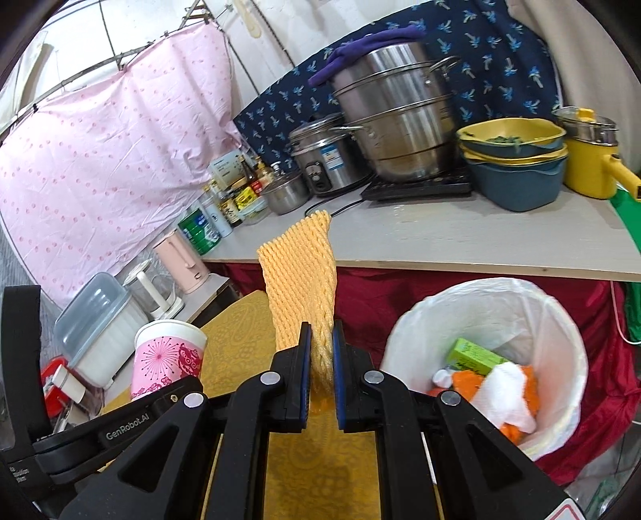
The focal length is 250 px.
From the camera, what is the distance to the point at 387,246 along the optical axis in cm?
44.5

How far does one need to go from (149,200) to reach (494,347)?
4.125 ft

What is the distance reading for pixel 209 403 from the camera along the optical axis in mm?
64

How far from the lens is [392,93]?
38.8 centimetres

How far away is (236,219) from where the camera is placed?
1111mm

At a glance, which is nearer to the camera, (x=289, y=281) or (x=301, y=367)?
(x=301, y=367)

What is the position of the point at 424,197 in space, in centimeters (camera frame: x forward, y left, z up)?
(53.6, -24.1, 17.2)

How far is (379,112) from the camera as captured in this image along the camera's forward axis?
1.412 ft

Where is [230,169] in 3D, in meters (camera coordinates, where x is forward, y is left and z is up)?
(1.165, 0.484, 0.523)

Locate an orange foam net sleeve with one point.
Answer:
(301, 280)

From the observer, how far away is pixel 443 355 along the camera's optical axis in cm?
34.4

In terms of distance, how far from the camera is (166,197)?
0.944 meters

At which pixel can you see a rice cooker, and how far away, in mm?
(320,156), 714 mm

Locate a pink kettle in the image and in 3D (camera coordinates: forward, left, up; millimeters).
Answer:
[180, 259], at (832, 538, 37)

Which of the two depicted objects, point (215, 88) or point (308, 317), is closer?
point (308, 317)

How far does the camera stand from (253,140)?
46.20 inches

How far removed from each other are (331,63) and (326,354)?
545 millimetres

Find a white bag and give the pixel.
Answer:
(553, 320)

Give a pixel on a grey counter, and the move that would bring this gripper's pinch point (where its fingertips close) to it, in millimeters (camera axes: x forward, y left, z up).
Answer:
[460, 244], offset (227, -221, 77)

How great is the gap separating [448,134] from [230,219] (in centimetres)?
96.6

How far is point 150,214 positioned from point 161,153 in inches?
11.70

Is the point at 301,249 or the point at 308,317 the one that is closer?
the point at 308,317
